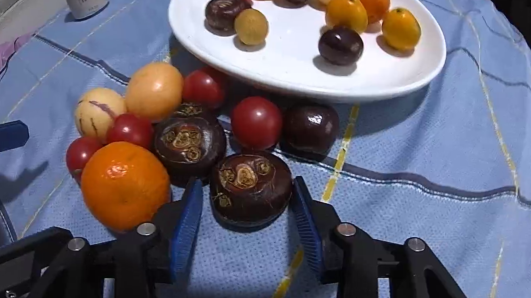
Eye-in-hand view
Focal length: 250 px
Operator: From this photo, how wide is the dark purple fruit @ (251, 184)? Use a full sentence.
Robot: The breadth of the dark purple fruit @ (251, 184) is about 1.5 inches.
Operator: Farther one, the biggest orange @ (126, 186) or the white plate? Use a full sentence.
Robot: Between the biggest orange @ (126, 186) and the white plate, the more distant from the lens is the white plate.
